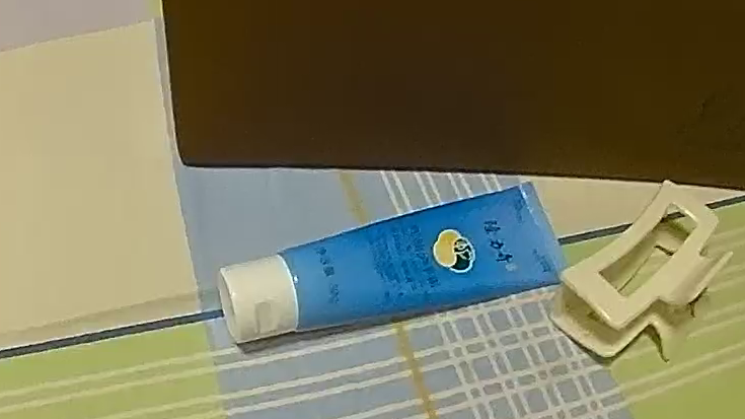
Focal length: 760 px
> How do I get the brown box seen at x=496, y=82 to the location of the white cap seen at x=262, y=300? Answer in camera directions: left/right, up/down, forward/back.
Left: 0.088 meters, then down: 0.083 meters, then back: 0.012 meters.
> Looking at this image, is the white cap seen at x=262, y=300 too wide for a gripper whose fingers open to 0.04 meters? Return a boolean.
False
